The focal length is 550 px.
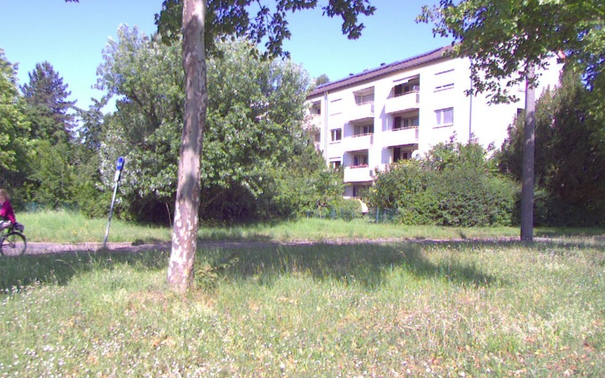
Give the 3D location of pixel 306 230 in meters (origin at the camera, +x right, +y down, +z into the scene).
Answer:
(0.17, 1.78, 24.34)

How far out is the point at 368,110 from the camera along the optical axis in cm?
4965

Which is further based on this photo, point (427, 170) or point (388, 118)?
point (388, 118)

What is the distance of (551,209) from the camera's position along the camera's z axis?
119ft

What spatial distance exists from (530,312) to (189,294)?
4412 mm

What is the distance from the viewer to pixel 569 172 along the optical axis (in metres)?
36.2

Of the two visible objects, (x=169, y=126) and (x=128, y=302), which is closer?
(x=128, y=302)

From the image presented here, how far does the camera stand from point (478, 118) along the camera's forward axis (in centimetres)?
4084

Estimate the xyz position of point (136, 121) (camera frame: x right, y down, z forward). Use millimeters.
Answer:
(-7571, -2964, 24521)

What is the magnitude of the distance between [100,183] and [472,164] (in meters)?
21.3

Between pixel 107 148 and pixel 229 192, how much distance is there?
609 cm

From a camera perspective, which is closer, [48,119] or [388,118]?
[388,118]

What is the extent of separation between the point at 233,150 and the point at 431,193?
13.6 meters

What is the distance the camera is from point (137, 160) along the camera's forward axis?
2259cm

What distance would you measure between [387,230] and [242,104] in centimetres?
862

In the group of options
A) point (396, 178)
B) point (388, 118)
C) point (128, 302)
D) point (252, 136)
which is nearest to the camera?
point (128, 302)

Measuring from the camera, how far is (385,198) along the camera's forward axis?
32357 mm

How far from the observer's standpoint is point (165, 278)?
24.0ft

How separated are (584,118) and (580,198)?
5163 mm

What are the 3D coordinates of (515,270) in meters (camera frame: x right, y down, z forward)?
(4.15, 1.55, 11.09)

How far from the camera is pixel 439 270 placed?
1152cm

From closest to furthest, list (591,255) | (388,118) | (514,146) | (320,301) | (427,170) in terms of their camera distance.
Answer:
(320,301) < (591,255) < (427,170) < (514,146) < (388,118)

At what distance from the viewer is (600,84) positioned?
1136 inches
